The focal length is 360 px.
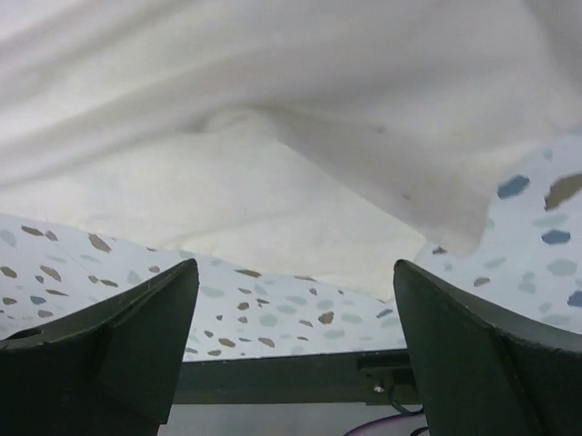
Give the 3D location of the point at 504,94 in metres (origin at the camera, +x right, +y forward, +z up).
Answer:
(0.085, 0.147, 0.054)

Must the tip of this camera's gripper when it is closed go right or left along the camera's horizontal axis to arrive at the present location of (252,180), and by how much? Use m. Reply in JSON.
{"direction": "left", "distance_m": 0.023}

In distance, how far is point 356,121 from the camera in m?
0.162

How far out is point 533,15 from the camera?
0.126 meters

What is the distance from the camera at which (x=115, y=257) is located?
0.846 ft

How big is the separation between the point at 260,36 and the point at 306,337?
252 millimetres

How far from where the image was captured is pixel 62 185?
20.7 centimetres

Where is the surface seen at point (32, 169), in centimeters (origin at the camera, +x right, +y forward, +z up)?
(-15.0, 20.0, 3.1)

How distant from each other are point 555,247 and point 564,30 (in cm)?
12.9

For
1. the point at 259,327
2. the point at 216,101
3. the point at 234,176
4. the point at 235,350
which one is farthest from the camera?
the point at 235,350

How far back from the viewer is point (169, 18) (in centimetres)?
13.7

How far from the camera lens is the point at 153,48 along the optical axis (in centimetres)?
14.6

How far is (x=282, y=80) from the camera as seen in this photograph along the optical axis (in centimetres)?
15.1

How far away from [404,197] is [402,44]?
8.0cm

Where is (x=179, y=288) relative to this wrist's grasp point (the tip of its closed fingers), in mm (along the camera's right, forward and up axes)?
(-40, -25, -5)

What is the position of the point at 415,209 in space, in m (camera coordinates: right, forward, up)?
(0.064, 0.197, 0.008)

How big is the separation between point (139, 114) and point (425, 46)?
130 millimetres

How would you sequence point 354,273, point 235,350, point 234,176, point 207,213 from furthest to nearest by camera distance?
point 235,350 > point 354,273 > point 207,213 > point 234,176

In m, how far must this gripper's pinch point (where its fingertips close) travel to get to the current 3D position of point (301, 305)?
0.140

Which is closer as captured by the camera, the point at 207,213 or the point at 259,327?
the point at 207,213

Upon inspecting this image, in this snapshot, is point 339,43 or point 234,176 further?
point 234,176

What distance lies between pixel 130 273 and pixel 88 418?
0.217 metres

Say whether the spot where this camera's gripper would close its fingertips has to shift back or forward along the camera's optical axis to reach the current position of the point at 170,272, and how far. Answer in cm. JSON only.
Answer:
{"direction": "back", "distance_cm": 2.4}

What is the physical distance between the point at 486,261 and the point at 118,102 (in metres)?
0.225

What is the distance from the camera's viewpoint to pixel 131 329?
0.292 feet

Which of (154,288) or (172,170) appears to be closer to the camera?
(154,288)

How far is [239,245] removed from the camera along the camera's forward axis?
9.22 inches
